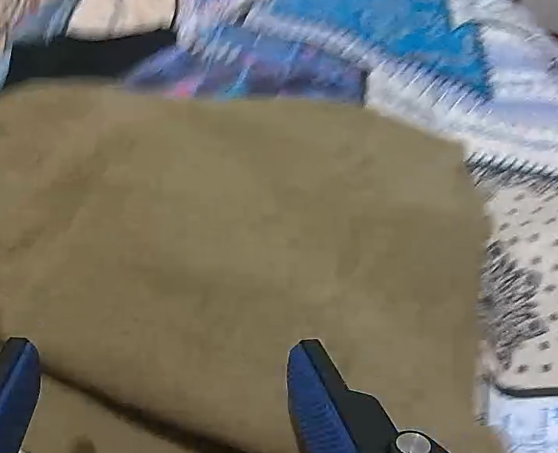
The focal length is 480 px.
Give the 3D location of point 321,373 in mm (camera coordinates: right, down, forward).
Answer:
(10, 32, 102)

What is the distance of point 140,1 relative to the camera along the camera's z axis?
0.67 meters

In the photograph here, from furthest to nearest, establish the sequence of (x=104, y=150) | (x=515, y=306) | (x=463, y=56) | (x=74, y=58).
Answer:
(x=74, y=58)
(x=463, y=56)
(x=515, y=306)
(x=104, y=150)

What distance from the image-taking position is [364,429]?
8.4 cm

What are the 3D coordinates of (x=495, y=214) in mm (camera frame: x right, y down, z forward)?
(176, -10, 361)

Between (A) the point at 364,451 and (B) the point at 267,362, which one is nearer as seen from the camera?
(A) the point at 364,451

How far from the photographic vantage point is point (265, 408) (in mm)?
135

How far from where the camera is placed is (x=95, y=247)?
176mm

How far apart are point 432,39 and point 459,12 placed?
0.09 meters

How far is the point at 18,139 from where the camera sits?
0.731 ft

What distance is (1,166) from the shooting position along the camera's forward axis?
208 millimetres

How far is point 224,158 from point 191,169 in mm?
19

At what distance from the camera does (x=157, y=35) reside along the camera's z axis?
0.58 meters

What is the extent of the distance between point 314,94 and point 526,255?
0.21 meters

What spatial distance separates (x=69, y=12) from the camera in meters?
0.63

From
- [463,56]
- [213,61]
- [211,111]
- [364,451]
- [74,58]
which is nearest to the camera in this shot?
[364,451]

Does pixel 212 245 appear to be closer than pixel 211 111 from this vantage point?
Yes

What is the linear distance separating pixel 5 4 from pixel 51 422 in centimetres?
106.0

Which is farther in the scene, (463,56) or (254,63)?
(463,56)

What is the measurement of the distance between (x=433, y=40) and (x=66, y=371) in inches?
19.85

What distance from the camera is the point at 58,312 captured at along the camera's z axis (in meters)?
0.16

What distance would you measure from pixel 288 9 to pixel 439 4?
0.793 feet

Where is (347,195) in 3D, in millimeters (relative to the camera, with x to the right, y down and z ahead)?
(34, -15, 233)
